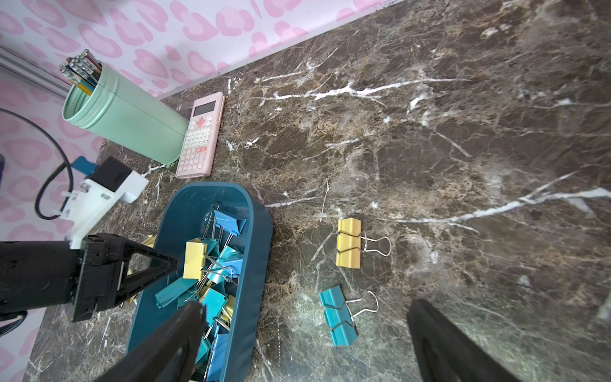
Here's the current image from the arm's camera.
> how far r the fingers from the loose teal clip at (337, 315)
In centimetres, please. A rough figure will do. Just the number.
15
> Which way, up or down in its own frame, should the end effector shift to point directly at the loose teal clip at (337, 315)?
down
